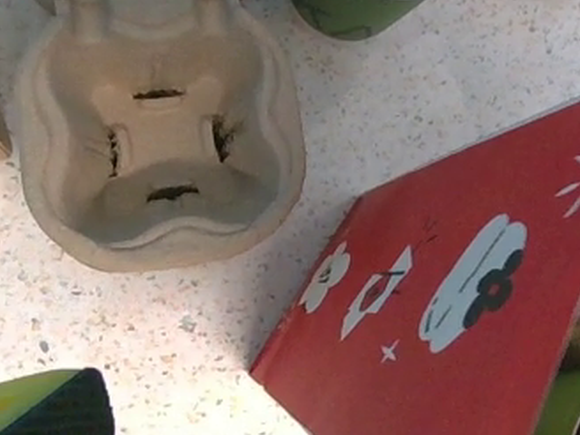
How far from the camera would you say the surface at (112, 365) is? ~34.6 centimeters
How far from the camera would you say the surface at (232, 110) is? ~30.7 centimeters
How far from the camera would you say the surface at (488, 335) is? ~13.4 centimeters
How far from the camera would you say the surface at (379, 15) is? ~31.8 centimeters
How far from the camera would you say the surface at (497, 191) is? ~18.0 centimeters
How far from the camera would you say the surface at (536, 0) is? ~41.1 centimeters
